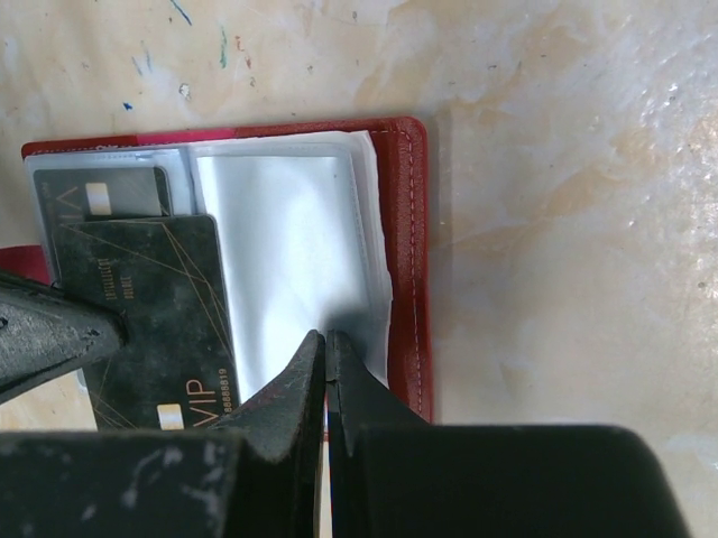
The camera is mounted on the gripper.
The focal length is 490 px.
Q1. I need the depth offset of the spot at pixel column 206, row 24 relative to the spot at pixel column 86, row 499, please. (Unit: millimeters) Just the number.
A1. 113

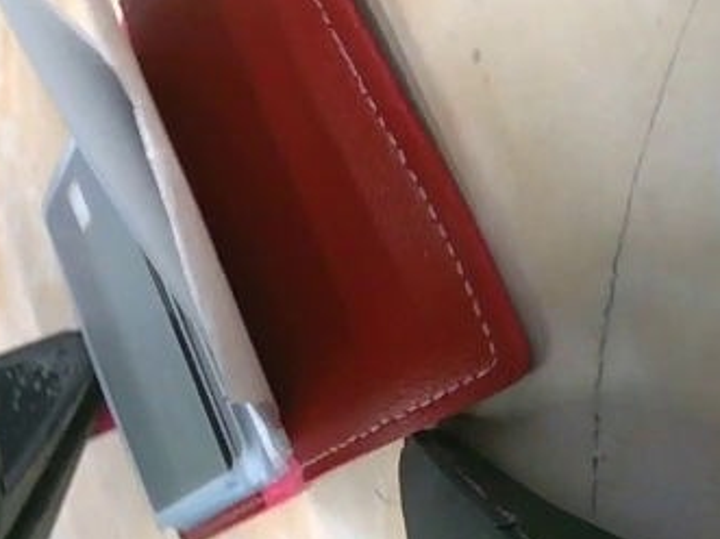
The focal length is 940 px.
Q2. I need the depth offset of the spot at pixel column 392, row 524 relative to the spot at pixel column 475, row 516, please. (Unit: millimeters) Just the number.
A2. 57

